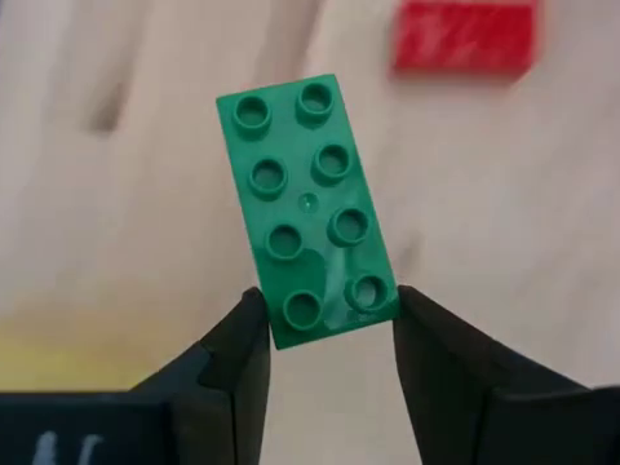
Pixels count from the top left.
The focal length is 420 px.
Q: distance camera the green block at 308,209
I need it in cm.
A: 10.4cm
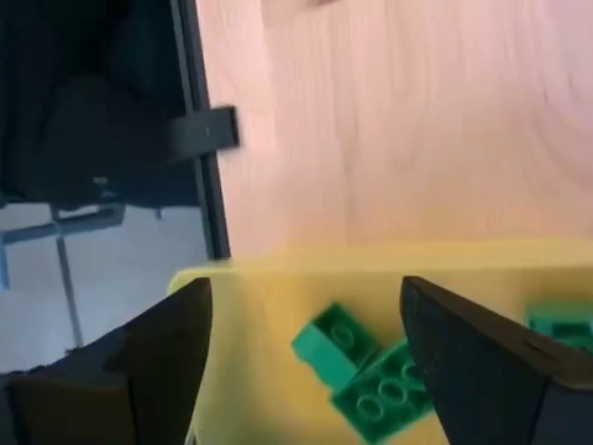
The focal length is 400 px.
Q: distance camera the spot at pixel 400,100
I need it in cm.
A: 19.0cm
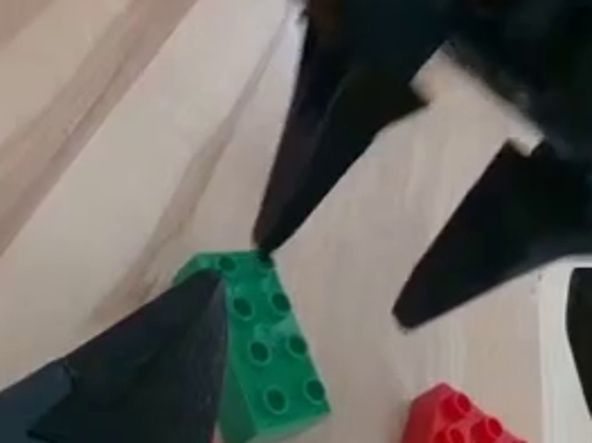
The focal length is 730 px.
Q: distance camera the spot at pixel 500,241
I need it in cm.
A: 23.1cm
